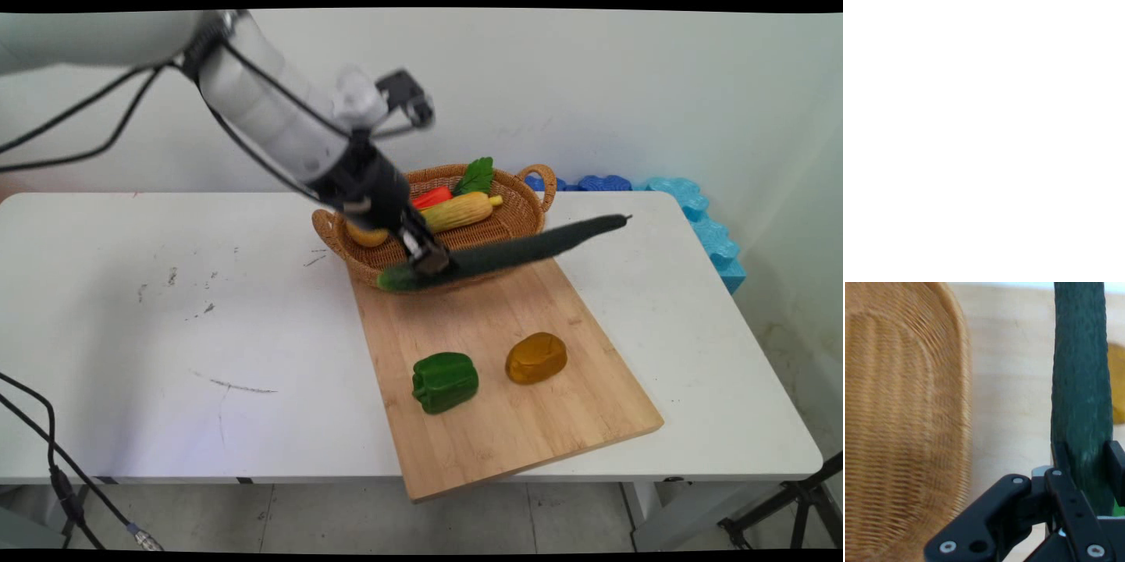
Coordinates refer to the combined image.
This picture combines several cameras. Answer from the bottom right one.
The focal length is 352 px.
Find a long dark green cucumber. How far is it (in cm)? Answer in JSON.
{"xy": [1083, 386], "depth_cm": 19.2}
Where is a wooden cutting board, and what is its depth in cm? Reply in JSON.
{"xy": [1011, 369], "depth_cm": 39.9}
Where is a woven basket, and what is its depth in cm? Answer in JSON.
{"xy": [894, 427], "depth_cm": 37.0}
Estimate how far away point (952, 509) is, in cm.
30.1
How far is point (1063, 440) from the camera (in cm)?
18.8
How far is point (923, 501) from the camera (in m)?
0.351
